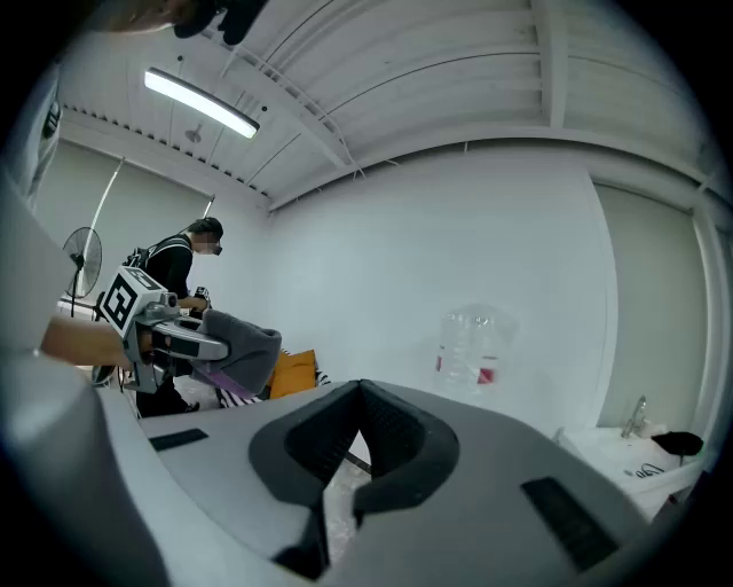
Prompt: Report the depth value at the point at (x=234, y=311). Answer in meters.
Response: Close to 2.042 meters.

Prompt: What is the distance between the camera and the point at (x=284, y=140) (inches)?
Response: Around 53.5 inches.

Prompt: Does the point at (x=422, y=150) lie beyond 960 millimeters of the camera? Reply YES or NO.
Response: YES

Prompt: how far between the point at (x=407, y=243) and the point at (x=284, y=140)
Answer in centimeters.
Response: It comes to 170.2 centimeters.

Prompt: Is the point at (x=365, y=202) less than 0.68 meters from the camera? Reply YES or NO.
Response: NO

